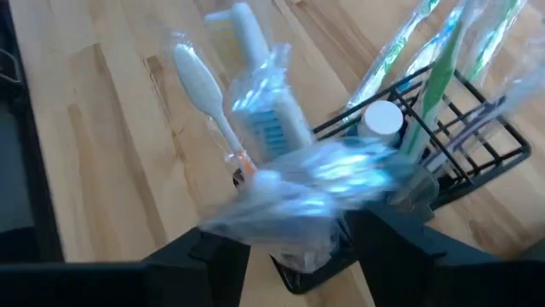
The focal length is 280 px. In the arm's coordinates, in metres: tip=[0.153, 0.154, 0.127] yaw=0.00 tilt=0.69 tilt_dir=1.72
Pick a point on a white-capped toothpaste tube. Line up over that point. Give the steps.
White-capped toothpaste tube: pixel (381, 121)
Where the gripper would land: (310, 224)
Error right in the picture ≈ 0.043 m
Error up in the picture ≈ 0.050 m
Picture right, in the arm's axes = (cos(yaw), sin(yaw)) = (cos(0.00), sin(0.00)) = (1.000, 0.000)
Picture up, in the arm's axes = (-sin(yaw), cos(yaw)) = (0.000, 1.000)
Move = error right × picture right + error up × picture up = 0.043 × (1.000, 0.000) + 0.050 × (0.000, 1.000) = (0.043, 0.050) m
Goal = tip + move = (0.153, 0.154) + (0.043, 0.050) = (0.196, 0.204) m
Length of the move = √(0.043² + 0.050²) = 0.066 m
Lined up before the move (within 0.02 m)? 0.066 ≥ 0.02, so no
